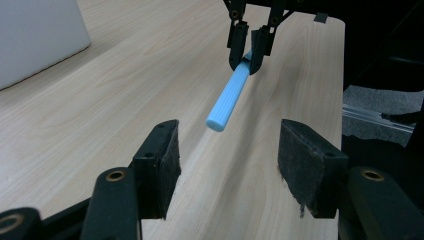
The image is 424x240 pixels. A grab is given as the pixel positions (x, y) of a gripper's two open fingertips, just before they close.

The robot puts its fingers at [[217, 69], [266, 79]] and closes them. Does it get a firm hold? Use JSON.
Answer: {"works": true}

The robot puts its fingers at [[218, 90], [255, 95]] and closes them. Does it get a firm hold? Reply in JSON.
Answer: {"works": true}

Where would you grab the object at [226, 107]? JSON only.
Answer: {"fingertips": [[214, 102], [255, 108]]}

